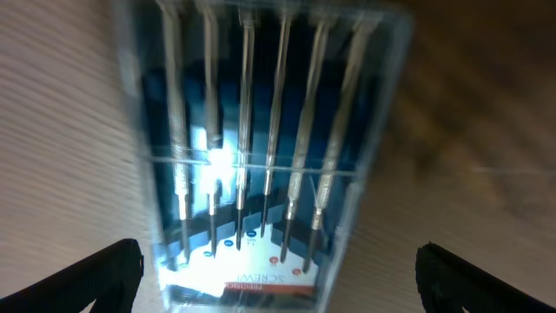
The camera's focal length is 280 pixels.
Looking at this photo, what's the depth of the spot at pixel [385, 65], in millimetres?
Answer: 87
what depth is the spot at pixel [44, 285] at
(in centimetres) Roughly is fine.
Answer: 6
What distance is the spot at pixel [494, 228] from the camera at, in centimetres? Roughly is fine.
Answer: 13
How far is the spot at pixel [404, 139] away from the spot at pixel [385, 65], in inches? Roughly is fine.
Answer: 1
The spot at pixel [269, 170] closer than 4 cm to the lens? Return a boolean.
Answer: False
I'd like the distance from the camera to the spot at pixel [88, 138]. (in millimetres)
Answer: 100
